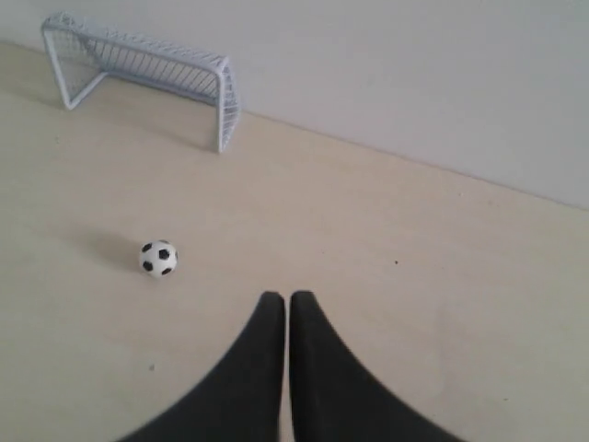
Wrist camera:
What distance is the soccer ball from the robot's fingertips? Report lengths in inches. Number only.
12.7
